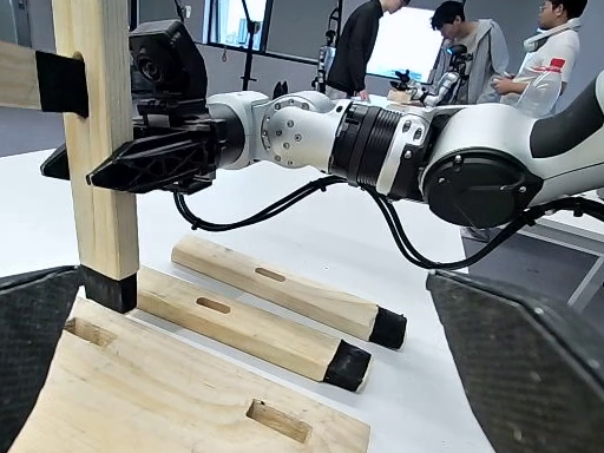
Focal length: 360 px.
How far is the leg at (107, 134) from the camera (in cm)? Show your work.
Physical size ≈ 4.2 cm
Endpoints: (65, 136), (132, 133)
Size in the image = √((132 − 65)² + (136 − 133)²) = 67 px
Distance from the camera = focal length × physical size ÷ size in the image = 360 × 4.2 ÷ 67 = 22.6 cm
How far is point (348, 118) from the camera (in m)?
0.286
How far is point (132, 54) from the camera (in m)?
0.250
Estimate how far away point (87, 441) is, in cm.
17.5
